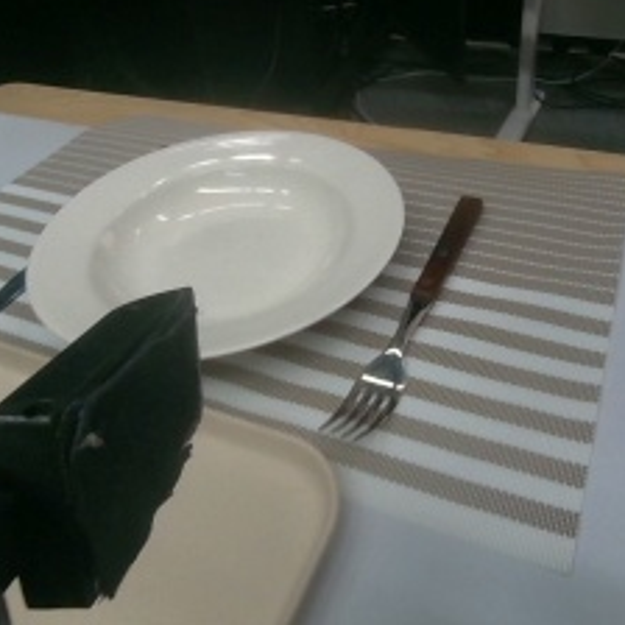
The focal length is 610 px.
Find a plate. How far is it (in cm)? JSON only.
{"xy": [255, 216], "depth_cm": 39.7}
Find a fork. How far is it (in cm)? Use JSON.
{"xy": [375, 394], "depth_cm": 29.3}
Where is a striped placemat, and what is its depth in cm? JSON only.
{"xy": [470, 467], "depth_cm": 26.1}
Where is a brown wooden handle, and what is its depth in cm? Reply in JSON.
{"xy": [445, 255], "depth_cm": 35.6}
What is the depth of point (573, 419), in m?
0.28
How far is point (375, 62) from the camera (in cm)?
210.9
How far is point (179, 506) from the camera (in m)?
0.25
